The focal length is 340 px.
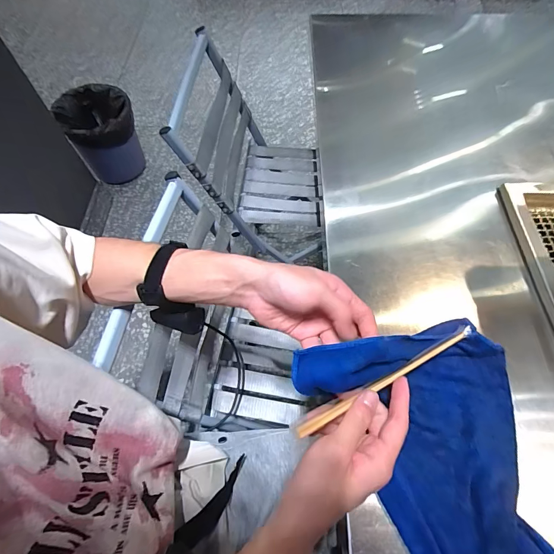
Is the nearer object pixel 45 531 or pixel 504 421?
pixel 45 531

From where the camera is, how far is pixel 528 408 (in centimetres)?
71.2

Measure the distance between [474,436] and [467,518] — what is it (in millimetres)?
78

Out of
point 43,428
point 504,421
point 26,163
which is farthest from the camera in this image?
point 26,163

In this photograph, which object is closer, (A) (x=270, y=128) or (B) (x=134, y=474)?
(B) (x=134, y=474)

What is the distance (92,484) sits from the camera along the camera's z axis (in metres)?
0.298

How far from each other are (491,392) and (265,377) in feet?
1.270

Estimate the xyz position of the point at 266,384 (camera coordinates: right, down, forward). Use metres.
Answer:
(-0.020, 0.207, 0.654)

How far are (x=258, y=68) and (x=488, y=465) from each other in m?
1.893

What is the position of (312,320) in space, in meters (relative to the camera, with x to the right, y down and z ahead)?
(0.039, 0.046, 0.367)

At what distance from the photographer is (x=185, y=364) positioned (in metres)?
0.524

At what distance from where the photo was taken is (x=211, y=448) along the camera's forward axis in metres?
0.482

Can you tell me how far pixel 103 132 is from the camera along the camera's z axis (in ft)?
3.680

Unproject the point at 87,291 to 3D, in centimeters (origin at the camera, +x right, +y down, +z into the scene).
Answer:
(-22.5, 1.7, 40.4)

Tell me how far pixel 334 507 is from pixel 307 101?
1.669 meters

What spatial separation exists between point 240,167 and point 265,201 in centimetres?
11.9

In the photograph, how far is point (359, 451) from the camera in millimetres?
301

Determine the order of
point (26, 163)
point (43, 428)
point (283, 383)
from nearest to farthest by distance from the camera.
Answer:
point (43, 428), point (283, 383), point (26, 163)

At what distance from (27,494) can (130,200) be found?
1.206 meters

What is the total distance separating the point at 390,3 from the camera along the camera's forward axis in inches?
85.52

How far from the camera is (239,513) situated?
46.7 centimetres

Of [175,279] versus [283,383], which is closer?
[175,279]

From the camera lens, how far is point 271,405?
641mm
